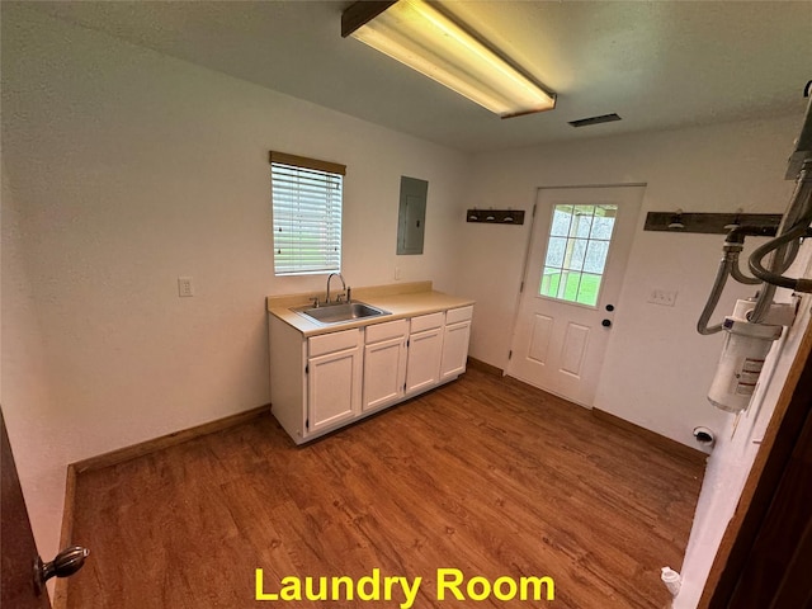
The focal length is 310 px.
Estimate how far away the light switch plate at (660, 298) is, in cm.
240.0
